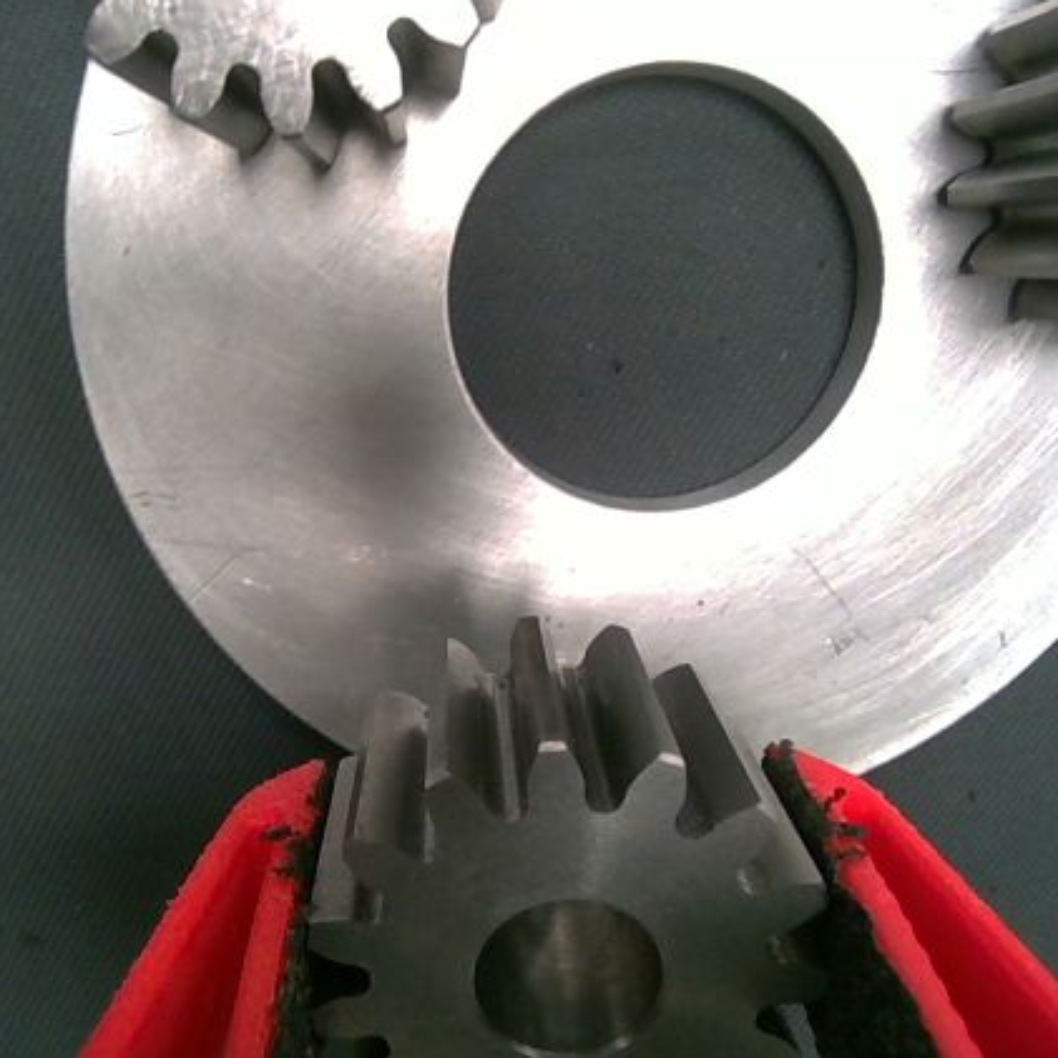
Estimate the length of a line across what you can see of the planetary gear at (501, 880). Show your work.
True size ≈ 3.9 cm
Endpoints: (317, 883), (817, 876)
Apparent size = √((817 - 317)² + (883 - 876)²) = 500 px
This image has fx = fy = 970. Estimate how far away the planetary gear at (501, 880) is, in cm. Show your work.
Distance from the camera = focal length × true size / apparent size = 970 × 3.9 / 500 = 7.6 cm
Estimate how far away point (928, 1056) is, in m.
0.062
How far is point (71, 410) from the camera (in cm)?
12.0
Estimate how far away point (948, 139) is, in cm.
10.8
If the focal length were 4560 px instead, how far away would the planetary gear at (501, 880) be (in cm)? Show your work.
Distance from the camera = focal length × true size / apparent size = 4560 × 3.9 / 500 = 35.6 cm
